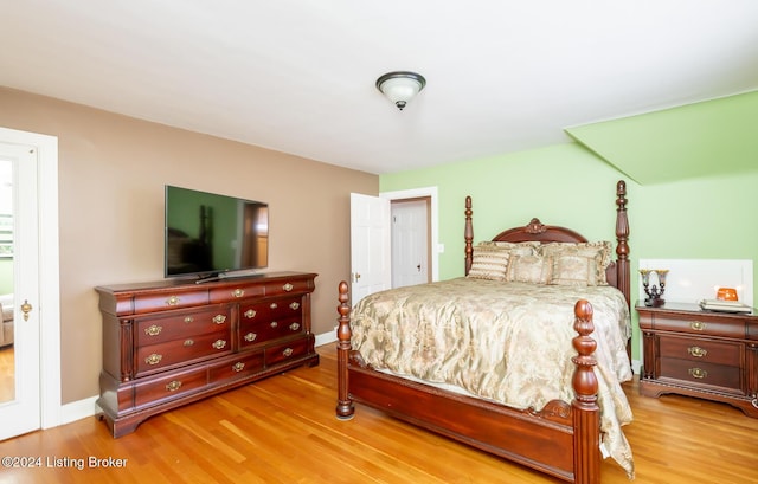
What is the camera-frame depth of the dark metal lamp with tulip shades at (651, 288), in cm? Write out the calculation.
Edges: (653, 269), (653, 306)
Physical span across the view ≈ 34.4 cm
Span in pixels = 306 - 269 = 37 px
Focal length ≈ 360 px
Depth = focal length · physical span / span in pixels = 360 · 34.4 / 37 = 334.7 cm
